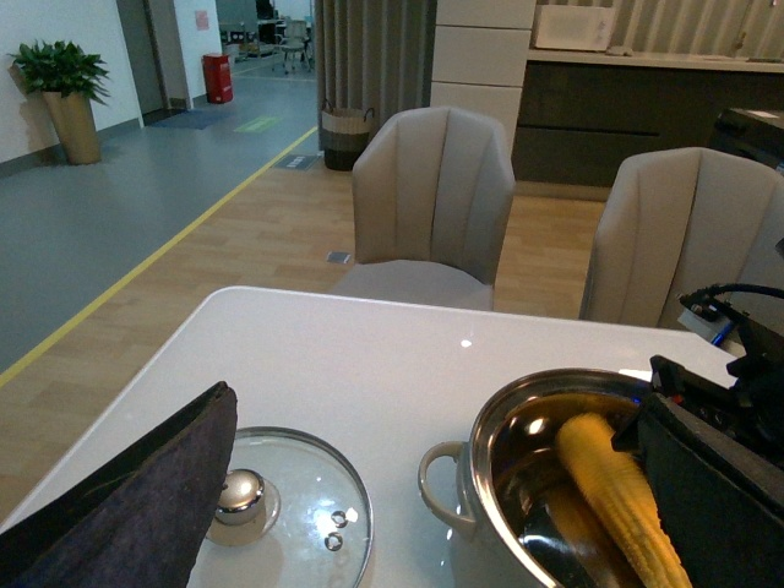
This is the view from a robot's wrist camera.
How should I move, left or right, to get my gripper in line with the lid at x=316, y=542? Left.
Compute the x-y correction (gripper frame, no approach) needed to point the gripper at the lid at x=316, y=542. 76mm left; 343mm down.
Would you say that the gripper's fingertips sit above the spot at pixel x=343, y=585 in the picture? Yes.
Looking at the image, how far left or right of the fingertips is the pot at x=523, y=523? 105mm right.
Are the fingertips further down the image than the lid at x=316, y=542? No.
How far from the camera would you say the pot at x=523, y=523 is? 414mm.
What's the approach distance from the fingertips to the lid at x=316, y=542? 199mm.
